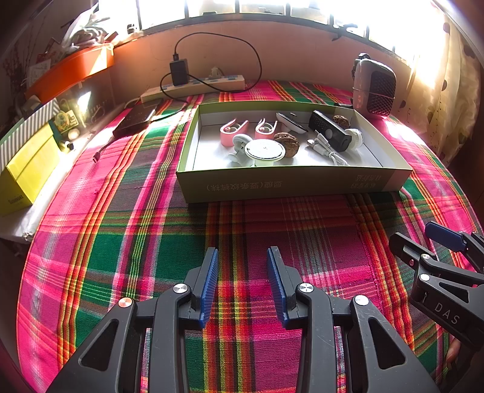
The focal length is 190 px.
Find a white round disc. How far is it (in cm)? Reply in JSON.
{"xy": [265, 150], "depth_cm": 14.9}
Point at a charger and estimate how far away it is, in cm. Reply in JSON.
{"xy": [179, 72], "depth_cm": 34.0}
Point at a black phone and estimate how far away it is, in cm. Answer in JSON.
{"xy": [138, 118], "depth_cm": 27.1}
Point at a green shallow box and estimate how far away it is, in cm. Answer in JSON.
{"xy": [290, 184], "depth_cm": 14.6}
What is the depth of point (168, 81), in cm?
40.6
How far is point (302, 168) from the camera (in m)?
0.133
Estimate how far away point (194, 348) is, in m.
0.087
